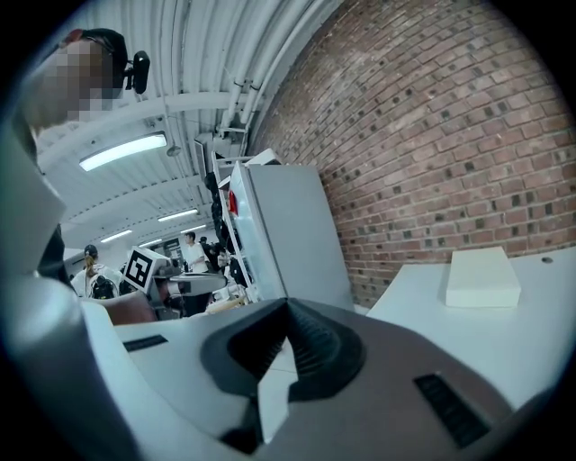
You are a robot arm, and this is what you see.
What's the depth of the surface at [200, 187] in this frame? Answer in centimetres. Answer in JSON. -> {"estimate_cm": 313.2}
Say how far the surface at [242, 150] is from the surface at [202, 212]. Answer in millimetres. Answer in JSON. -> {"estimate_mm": 2845}
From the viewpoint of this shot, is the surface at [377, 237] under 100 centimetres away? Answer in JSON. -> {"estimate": true}
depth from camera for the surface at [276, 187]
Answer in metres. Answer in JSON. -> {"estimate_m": 0.725}
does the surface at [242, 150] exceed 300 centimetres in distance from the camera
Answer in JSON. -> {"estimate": false}
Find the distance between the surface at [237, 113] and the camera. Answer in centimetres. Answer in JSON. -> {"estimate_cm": 134.6}
